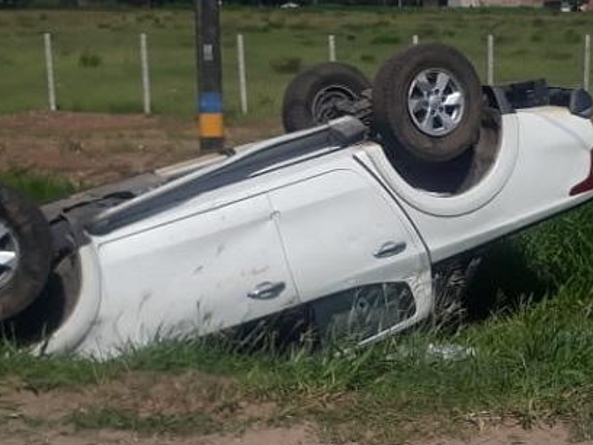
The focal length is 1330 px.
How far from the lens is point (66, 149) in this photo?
18.6m

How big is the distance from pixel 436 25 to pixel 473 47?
13087 mm

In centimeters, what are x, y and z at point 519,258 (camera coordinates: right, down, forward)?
(143, 23, 849)

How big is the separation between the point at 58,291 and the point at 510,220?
2.22m

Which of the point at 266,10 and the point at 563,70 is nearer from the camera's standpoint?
the point at 563,70

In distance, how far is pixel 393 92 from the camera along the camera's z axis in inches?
254

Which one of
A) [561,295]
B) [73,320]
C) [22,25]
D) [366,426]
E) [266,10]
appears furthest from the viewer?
[266,10]

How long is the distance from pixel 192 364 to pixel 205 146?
6.64m

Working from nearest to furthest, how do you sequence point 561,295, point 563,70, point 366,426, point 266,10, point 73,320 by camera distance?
point 366,426 < point 73,320 < point 561,295 < point 563,70 < point 266,10

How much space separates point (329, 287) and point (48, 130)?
52.4 ft

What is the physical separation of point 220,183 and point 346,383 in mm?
1451

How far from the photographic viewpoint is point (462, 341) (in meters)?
6.69

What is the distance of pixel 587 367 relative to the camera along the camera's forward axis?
18.2 ft

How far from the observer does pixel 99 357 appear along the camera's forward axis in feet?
19.6

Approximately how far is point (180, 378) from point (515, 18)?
5968 cm

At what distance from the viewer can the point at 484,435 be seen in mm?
5004

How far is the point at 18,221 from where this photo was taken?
590 centimetres

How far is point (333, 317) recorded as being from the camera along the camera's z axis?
628cm

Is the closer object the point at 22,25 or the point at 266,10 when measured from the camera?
the point at 22,25

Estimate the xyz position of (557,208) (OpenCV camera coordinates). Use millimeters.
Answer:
(1320, -70, 6698)

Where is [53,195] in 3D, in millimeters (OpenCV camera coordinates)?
(-1987, -219, 10996)

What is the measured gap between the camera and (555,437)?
196 inches

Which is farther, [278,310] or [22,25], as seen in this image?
[22,25]
